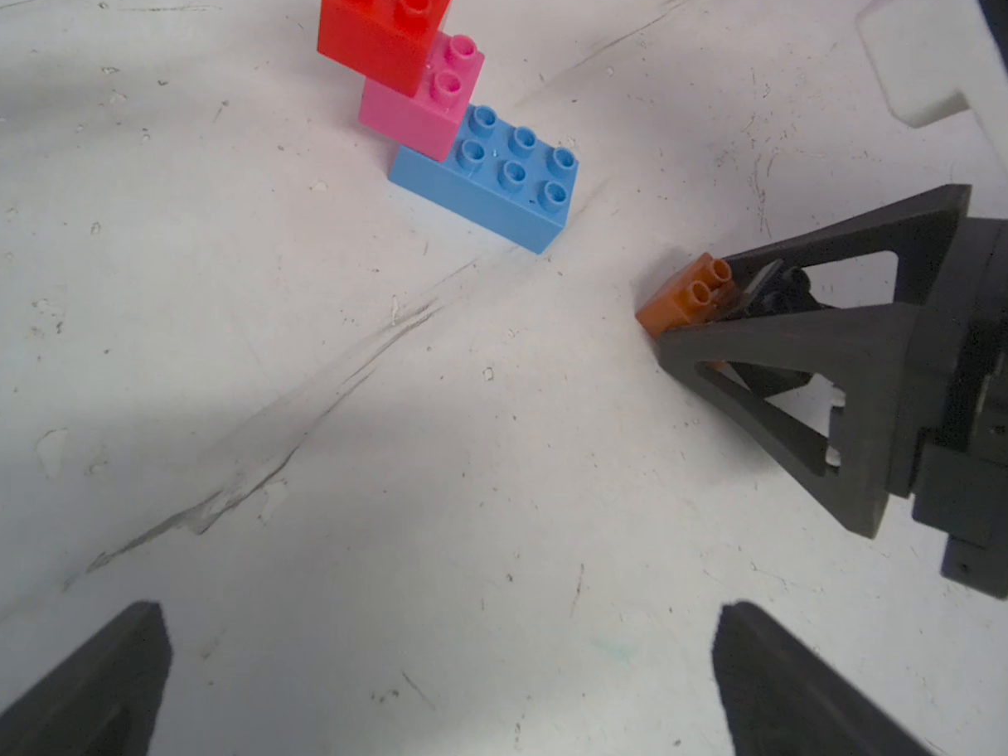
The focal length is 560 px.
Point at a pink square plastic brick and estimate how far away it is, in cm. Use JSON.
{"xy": [420, 120], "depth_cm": 17.5}
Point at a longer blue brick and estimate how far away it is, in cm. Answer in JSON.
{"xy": [502, 178], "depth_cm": 19.3}
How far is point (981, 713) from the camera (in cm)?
20.1
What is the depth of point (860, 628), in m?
0.198
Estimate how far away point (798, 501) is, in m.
0.209
